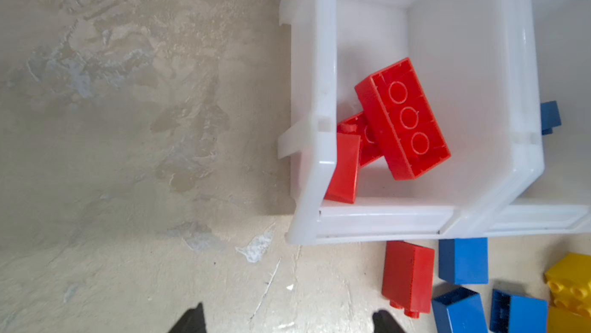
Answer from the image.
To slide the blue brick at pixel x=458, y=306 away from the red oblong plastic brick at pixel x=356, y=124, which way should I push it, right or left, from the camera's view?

right

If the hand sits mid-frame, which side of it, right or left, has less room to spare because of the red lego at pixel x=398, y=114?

right

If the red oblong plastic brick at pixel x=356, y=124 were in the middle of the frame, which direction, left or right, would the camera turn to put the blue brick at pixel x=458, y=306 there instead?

right

